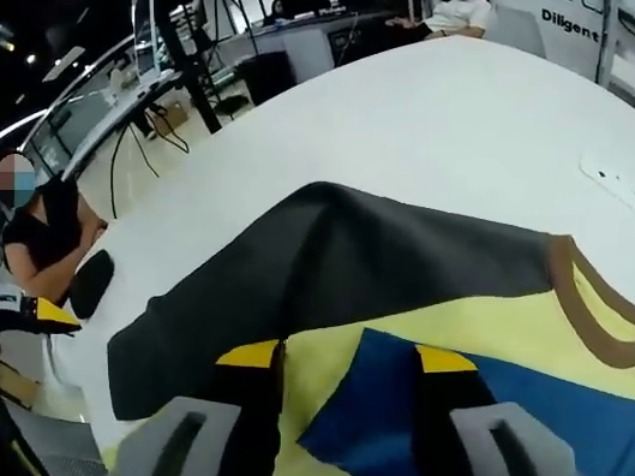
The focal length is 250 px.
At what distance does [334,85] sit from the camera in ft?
1.180

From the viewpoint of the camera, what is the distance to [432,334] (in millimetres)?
117

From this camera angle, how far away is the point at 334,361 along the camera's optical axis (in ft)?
0.408

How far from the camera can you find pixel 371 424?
9.7cm

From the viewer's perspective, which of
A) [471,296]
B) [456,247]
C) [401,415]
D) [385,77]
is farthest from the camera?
[385,77]

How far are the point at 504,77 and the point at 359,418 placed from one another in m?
0.525

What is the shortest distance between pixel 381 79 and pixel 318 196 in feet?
0.947

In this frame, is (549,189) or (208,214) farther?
(208,214)

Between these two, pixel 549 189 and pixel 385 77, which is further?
pixel 385 77

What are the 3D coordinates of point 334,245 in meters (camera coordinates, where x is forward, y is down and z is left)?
(0.163, 0.005, -0.011)

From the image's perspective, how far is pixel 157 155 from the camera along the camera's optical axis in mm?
2482

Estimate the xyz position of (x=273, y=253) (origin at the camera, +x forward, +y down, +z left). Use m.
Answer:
(0.172, 0.010, 0.030)

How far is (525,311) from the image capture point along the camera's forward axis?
0.104 m

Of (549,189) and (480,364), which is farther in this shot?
(549,189)

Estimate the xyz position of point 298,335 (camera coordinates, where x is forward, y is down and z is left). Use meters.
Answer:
(0.135, 0.055, 0.011)

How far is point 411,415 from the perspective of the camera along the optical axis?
94mm

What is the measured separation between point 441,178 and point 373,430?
7.33 inches

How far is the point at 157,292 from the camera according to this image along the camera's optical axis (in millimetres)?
194

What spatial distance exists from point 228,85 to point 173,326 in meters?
3.995

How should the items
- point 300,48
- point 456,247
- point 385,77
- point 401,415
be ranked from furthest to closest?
1. point 300,48
2. point 385,77
3. point 456,247
4. point 401,415

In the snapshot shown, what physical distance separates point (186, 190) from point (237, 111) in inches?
102.38

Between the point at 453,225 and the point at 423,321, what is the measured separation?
0.070 metres

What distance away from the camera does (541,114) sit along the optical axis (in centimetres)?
20.9
